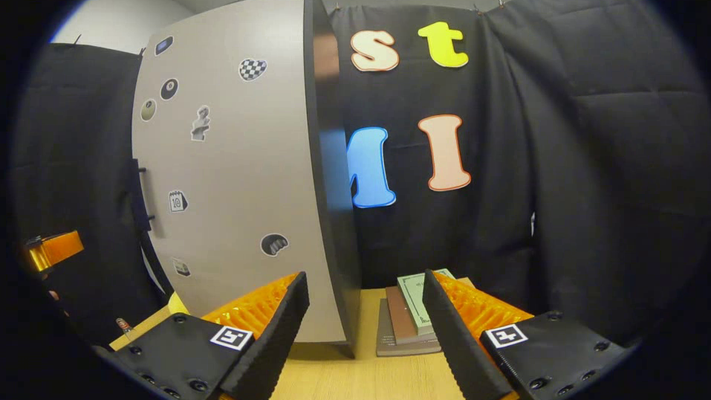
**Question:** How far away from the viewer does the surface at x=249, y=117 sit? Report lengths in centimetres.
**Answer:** 29.5 cm

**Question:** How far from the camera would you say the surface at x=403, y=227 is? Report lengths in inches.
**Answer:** 32.8 in

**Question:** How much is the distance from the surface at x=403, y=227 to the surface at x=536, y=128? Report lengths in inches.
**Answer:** 25.4 in

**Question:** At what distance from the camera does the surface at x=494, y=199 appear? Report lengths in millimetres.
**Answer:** 782 mm

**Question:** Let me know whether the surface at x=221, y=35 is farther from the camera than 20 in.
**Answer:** no

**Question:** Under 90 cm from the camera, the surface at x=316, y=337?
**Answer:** yes

